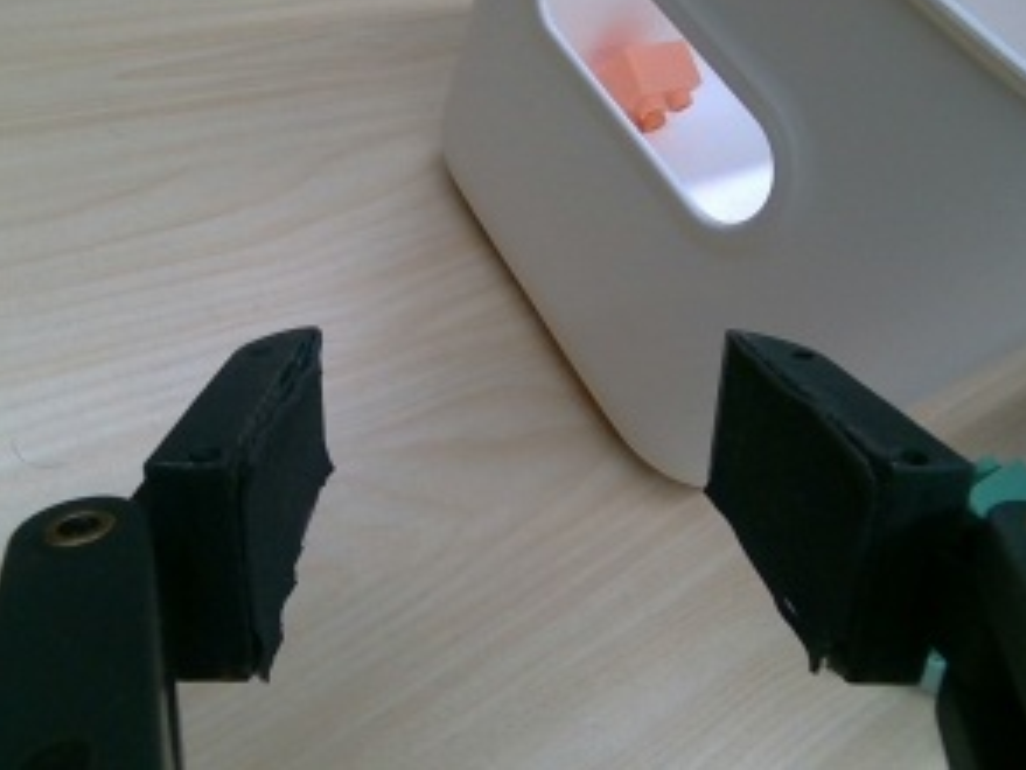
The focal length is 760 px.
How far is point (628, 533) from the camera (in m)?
0.22
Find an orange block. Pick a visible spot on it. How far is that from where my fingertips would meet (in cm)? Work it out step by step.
Where the fingertips would meet: pixel (527, 393), depth ~ 11.2 cm
Orange block: pixel (646, 75), depth ~ 28.5 cm
Ahead = object depth - fingertip depth = 28.5 - 11.2 = 17.3 cm
Right of the fingertips ~ 6.1 cm
Down from the fingertips ~ -10.9 cm
Total distance = sqrt(ahead**2 + right**2 + down**2) = sqrt(17.3**2 + 6.1**2 + (-10.9)**2) = 21.3 cm
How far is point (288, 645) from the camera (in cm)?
18.0
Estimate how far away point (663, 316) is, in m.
0.19
